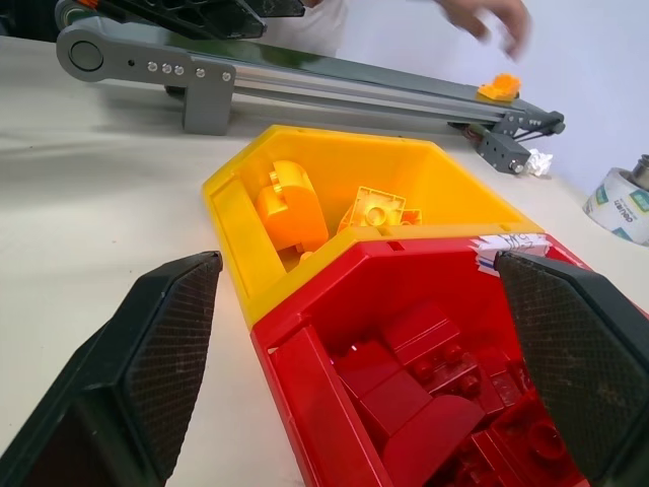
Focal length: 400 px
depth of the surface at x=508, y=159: 552 mm
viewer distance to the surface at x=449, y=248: 193 mm
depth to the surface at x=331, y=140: 263 mm
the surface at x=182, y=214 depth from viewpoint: 274 mm
